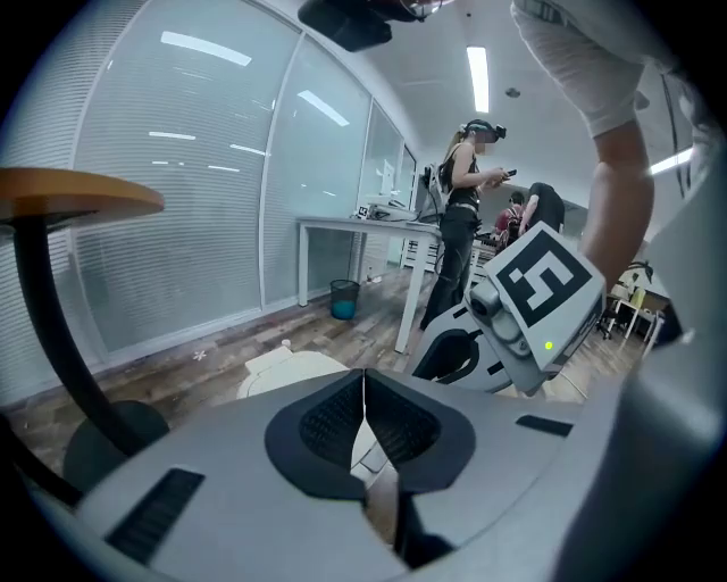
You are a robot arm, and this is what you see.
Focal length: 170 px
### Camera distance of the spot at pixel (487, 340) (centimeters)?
12.6 cm

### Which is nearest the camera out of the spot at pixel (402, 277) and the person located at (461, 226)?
the person located at (461, 226)

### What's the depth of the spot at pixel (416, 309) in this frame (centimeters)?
166.7 cm

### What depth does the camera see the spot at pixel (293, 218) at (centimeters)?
121.1 cm

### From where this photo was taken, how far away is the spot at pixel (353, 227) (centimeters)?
99.6 cm

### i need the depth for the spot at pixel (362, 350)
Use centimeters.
100.4 cm

